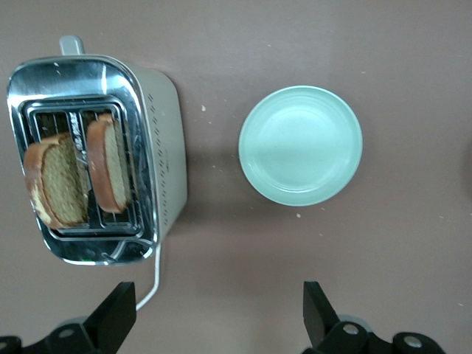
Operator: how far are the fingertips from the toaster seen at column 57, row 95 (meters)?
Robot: 0.277 m in a straight line.
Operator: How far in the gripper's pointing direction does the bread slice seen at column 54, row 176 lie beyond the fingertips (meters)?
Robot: 0.150 m in the pointing direction.
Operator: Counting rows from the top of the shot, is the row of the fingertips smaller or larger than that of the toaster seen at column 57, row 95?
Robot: The row number is larger for the fingertips.
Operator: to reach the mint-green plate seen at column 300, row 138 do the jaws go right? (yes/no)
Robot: Yes.
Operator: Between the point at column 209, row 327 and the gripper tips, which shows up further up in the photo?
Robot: In the photo, the gripper tips appear further up.
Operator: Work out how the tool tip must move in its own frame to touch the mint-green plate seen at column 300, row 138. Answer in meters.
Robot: You'd move 0.115 m right, 0.105 m up and 0.329 m forward.
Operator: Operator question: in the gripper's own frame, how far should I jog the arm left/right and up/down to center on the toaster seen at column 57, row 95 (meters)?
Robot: The sideways and vertical offset from the gripper's axis to the toaster seen at column 57, row 95 is 0.184 m left and 0.140 m up.
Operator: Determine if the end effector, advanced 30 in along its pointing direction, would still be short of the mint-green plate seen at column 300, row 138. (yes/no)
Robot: No.
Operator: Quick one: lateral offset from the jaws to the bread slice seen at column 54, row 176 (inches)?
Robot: Something like 7.5 in left.
